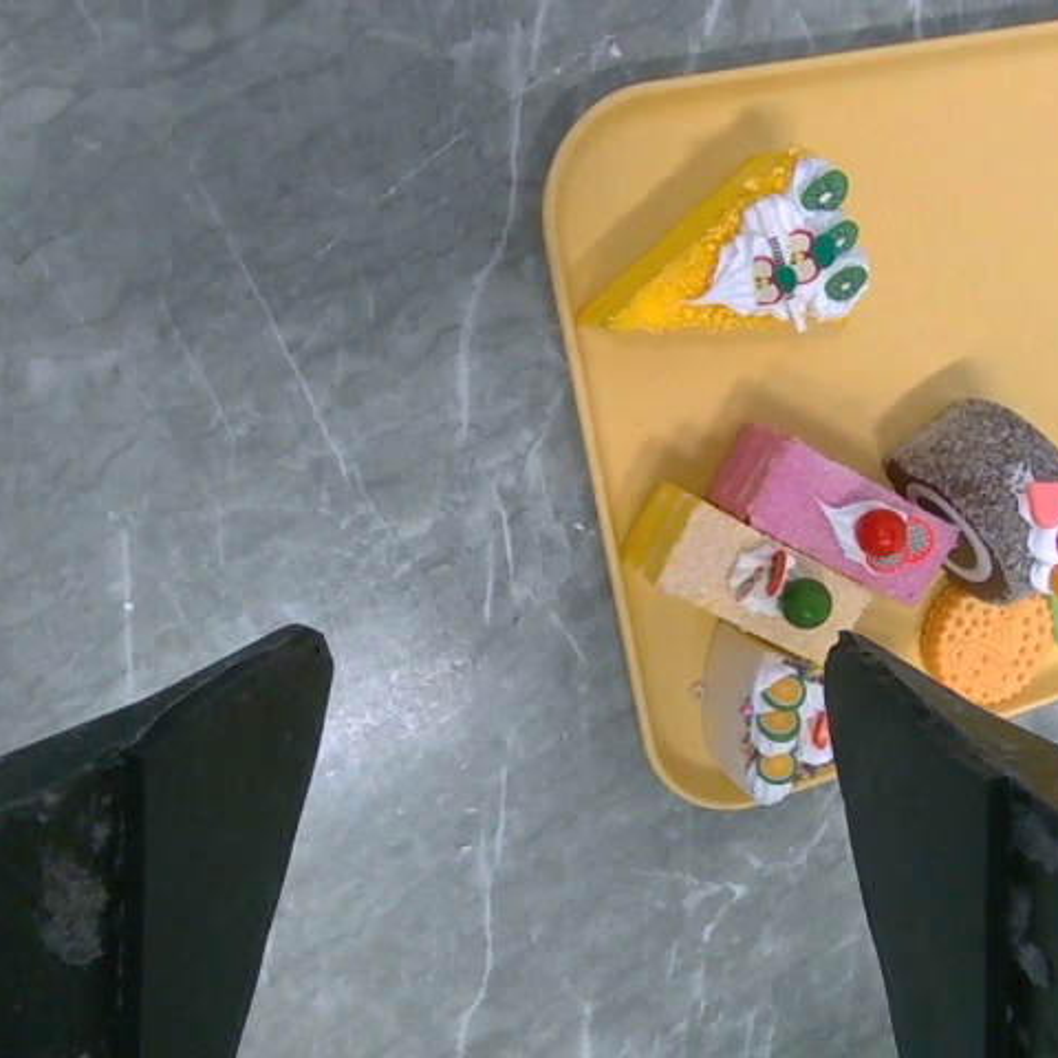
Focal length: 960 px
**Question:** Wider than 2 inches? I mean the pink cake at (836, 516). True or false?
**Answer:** false

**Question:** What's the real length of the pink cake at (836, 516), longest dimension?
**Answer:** 2.8 inches

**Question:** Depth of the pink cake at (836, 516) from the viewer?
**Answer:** 10.7 inches

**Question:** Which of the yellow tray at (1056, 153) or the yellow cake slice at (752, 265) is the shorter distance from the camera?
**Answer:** the yellow cake slice

